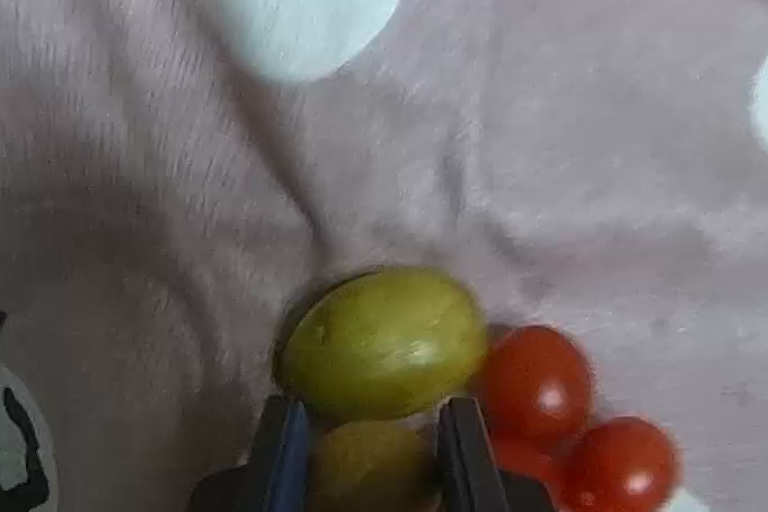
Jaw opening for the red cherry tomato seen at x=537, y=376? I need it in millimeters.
Somewhere near 26 millimeters.
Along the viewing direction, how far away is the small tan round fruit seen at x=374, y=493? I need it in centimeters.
About 11.7 centimeters from the camera.
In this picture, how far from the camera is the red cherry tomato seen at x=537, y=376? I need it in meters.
0.153 meters, roughly.
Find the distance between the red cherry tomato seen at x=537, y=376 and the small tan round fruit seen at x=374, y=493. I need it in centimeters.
It's about 5.3 centimeters.
